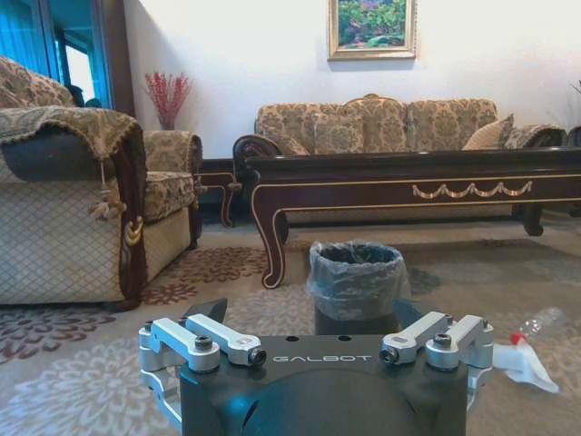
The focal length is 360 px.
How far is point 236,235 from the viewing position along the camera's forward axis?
93.43 inches

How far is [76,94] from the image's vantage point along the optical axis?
2.936 m

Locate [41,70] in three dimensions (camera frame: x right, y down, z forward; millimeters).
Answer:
(-2025, -1233, 2862)

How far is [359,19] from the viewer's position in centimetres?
316.6

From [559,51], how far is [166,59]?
3.564 meters

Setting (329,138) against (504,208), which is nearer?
(504,208)

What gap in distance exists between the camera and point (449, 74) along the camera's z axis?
10.687 ft

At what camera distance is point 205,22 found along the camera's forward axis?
3.160 metres

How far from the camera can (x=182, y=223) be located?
1851 mm

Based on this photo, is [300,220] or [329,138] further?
[329,138]

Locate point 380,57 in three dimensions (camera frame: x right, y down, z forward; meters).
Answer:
(0.805, -1.499, 3.225)

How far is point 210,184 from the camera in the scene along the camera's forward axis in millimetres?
2616

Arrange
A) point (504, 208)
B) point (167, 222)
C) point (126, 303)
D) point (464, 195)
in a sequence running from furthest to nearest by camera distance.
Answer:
point (504, 208), point (167, 222), point (464, 195), point (126, 303)

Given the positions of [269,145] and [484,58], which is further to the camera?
[484,58]

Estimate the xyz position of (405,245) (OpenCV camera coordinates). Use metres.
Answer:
(0.634, 0.127, 2.002)

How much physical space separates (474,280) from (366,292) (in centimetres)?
83.8

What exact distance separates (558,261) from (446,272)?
0.572 metres

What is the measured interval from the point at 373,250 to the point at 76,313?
3.355 feet

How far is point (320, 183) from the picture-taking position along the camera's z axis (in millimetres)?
1343

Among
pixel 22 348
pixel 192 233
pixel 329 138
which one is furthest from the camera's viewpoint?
pixel 329 138

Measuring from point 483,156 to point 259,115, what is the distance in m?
2.129

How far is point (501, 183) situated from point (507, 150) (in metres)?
0.146

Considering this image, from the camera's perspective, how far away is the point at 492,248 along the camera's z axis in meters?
1.874
